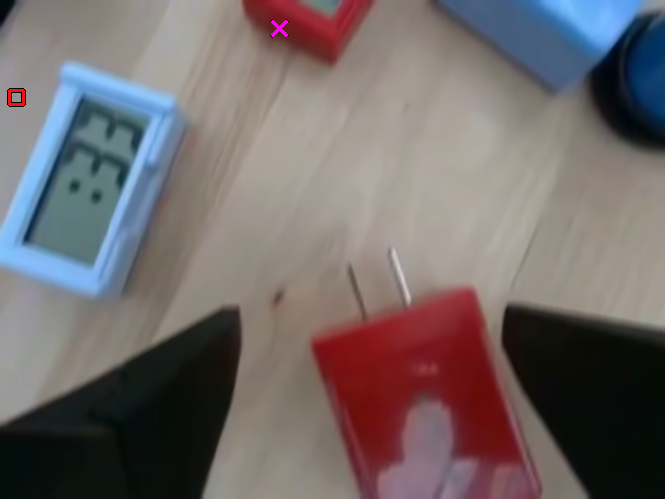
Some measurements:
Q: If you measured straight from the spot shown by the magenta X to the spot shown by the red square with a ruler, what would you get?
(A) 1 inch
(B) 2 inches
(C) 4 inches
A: (C)
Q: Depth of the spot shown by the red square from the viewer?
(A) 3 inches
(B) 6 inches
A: (B)
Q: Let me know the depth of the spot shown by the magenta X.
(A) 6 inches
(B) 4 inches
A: (A)
